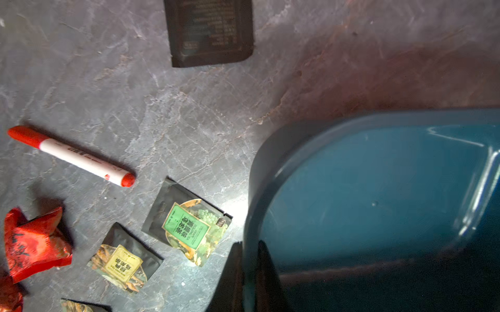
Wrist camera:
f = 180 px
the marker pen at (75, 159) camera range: 19.6 cm
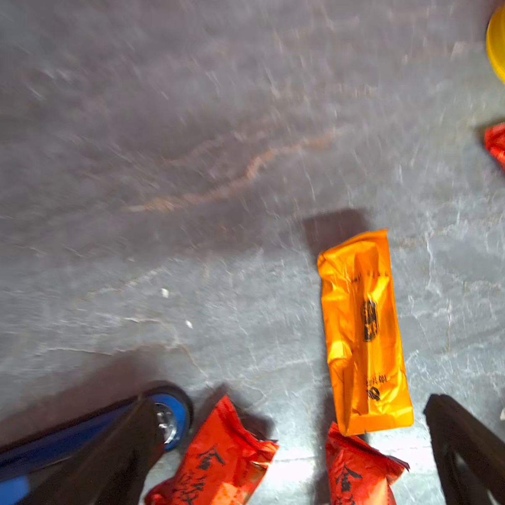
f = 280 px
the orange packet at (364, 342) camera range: 20.2 cm
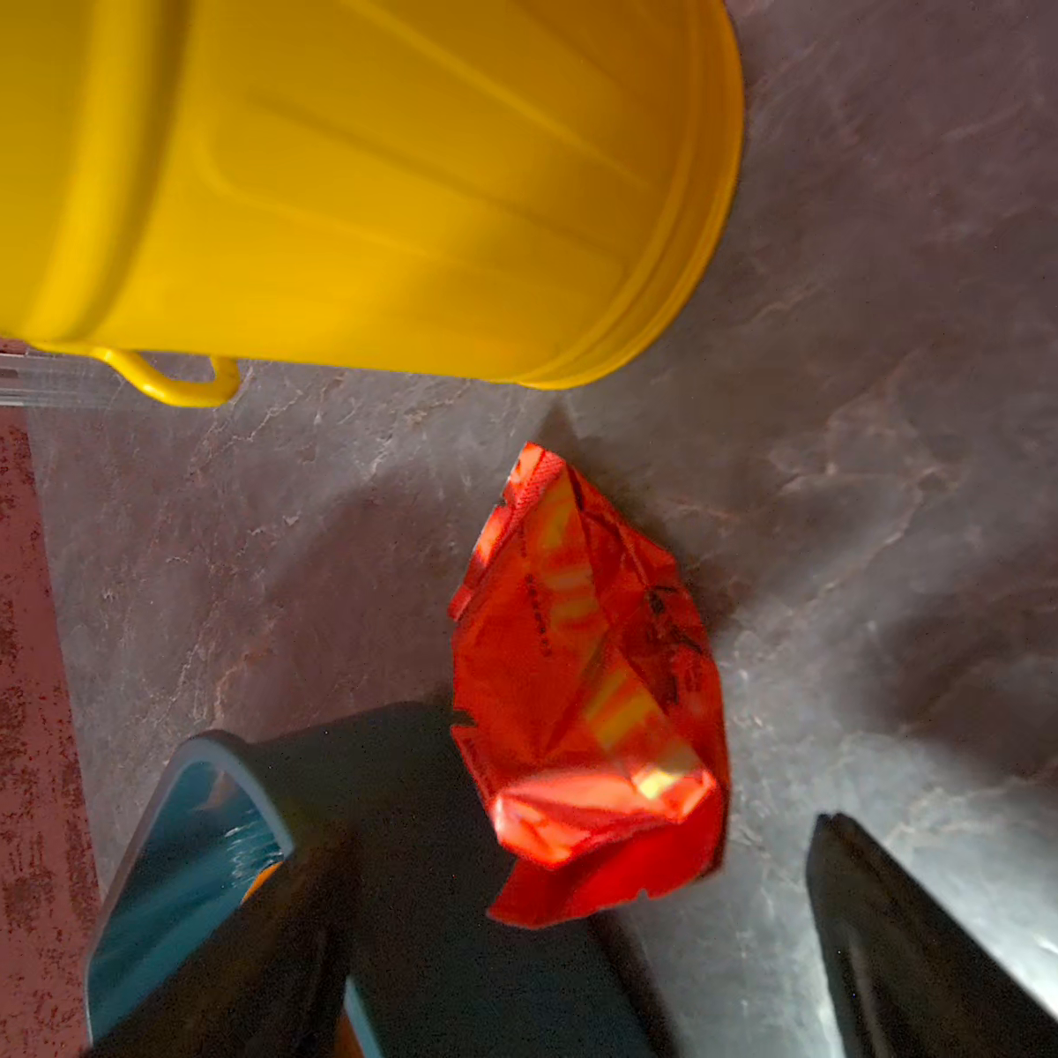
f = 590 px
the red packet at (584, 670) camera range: 10.8 cm
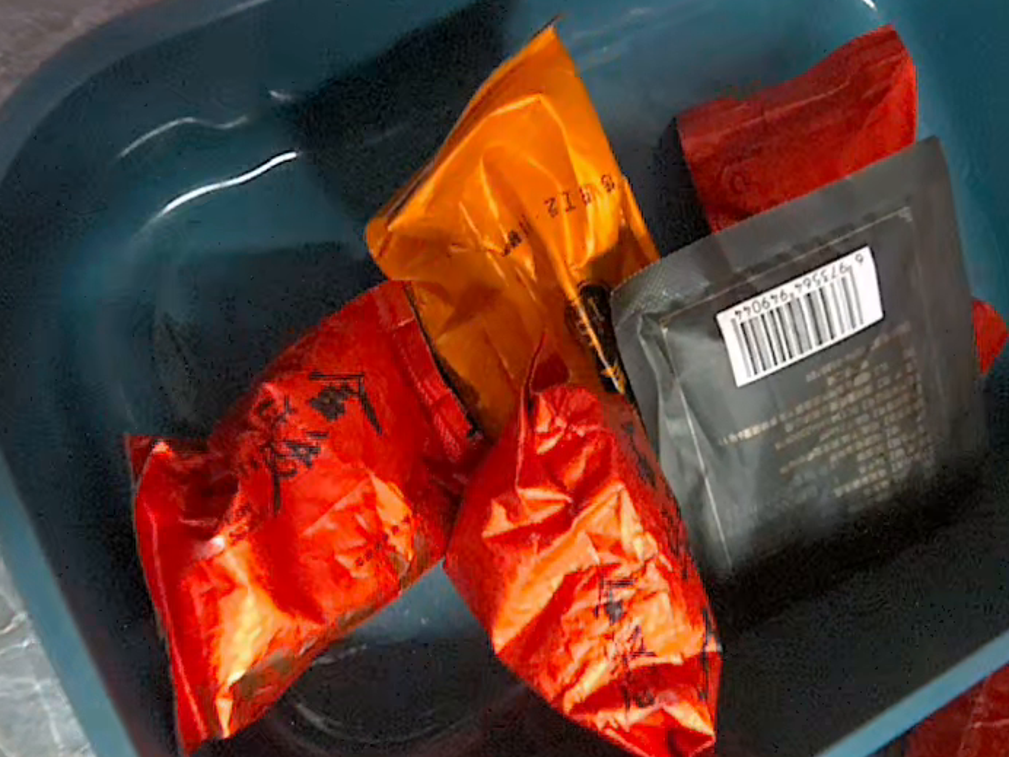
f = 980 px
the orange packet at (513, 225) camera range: 19.8 cm
